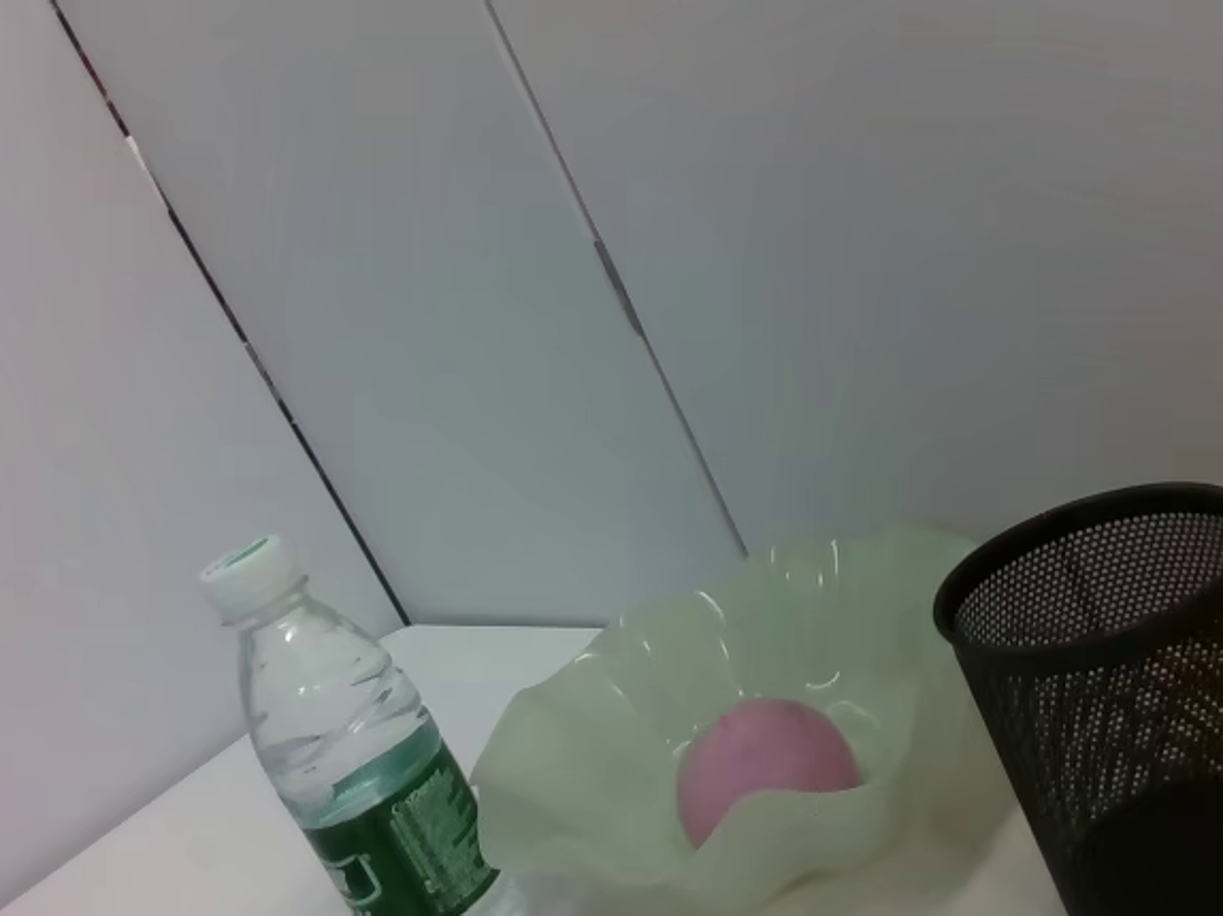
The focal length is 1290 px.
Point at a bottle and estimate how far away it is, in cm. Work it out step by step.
Location: (359, 765)
Edge pixels: (287, 806), (433, 723)
Apparent size = √((433 - 287)² + (806 - 723)²) = 168 px
Physical size ≈ 5.7 cm
Depth = focal length × physical size / apparent size = 1290 × 5.7 / 168 = 43.8 cm
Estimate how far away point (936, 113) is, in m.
0.429
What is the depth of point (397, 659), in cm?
86.6
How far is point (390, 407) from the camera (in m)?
0.793
